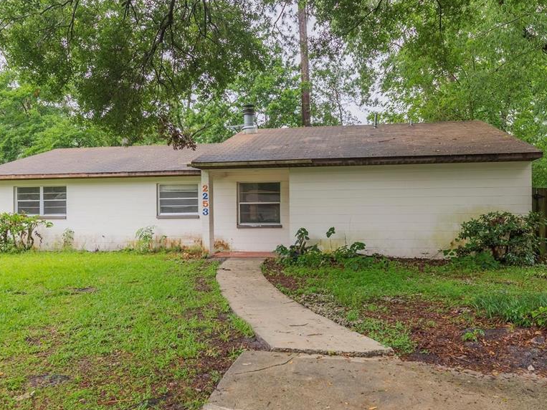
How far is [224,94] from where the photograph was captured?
8.99 meters

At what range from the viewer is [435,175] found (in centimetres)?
825

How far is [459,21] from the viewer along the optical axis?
7.46 meters

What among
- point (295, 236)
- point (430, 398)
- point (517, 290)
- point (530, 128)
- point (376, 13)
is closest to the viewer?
point (430, 398)

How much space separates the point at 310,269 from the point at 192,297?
273cm

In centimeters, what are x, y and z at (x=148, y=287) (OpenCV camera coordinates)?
(-211, 141, 614)

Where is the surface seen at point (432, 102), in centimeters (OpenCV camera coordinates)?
(627, -404, 1426)

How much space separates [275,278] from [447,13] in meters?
6.37

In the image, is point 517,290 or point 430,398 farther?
point 517,290

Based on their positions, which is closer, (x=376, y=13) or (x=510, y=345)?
(x=510, y=345)

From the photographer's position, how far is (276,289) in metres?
5.89

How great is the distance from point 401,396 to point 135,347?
8.23 feet

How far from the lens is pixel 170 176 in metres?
10.9

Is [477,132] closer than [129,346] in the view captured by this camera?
No

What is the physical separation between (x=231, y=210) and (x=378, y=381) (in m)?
7.92

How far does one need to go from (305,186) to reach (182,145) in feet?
9.98

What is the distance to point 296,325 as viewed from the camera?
412cm

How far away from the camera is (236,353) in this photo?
135 inches

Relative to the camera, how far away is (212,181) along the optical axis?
32.2 feet

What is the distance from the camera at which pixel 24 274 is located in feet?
24.0

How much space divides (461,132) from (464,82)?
3422 millimetres

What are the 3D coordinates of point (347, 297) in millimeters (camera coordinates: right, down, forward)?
(1085, 1359, 5258)

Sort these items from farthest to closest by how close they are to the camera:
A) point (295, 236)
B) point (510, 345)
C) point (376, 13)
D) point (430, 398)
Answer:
1. point (295, 236)
2. point (376, 13)
3. point (510, 345)
4. point (430, 398)
